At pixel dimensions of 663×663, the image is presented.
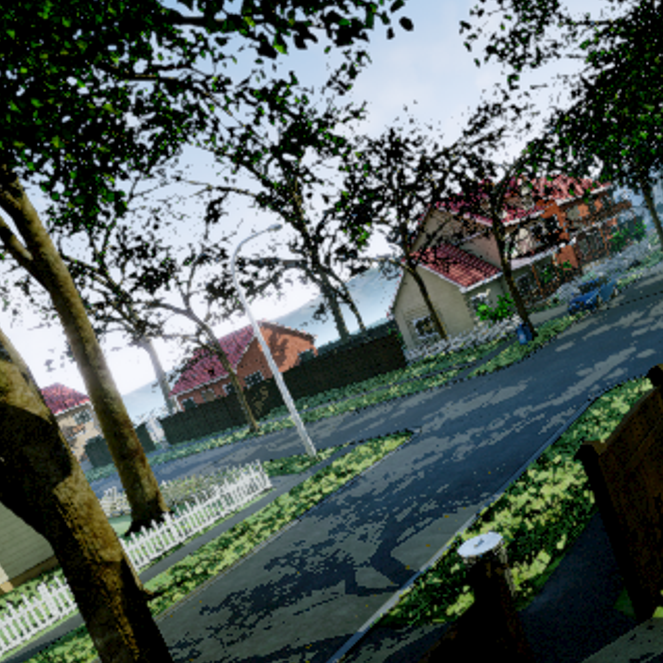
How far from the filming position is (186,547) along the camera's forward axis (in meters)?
20.2

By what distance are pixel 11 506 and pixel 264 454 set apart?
2678 centimetres

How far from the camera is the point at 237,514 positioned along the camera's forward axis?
71.9 ft

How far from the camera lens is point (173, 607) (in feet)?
50.8

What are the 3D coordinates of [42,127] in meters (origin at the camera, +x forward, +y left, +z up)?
(10.23, 3.79, 2.62)

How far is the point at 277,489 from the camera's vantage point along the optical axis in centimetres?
2331

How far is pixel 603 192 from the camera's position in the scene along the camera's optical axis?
67.7 metres

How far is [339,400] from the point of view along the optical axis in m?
41.5

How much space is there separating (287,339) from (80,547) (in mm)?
58397

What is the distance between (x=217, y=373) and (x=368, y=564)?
49.3 metres

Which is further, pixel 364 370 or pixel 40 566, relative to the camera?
pixel 364 370

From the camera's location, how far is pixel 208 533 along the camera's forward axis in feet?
68.7

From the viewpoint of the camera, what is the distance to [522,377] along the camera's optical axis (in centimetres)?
2524

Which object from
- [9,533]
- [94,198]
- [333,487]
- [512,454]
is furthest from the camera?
[9,533]

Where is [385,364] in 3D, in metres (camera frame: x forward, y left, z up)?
(44.11, -3.70, -2.37)

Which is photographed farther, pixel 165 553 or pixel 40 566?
pixel 40 566

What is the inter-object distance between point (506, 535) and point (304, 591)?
14.7 feet

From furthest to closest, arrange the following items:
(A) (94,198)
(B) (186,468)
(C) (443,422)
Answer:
1. (B) (186,468)
2. (C) (443,422)
3. (A) (94,198)

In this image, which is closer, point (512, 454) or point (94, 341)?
point (512, 454)

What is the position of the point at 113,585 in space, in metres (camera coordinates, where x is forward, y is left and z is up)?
(6.41, 2.06, -2.45)

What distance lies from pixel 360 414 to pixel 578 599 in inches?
983

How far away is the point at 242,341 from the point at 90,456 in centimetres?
1965

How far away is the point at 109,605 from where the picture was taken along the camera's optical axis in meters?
6.34
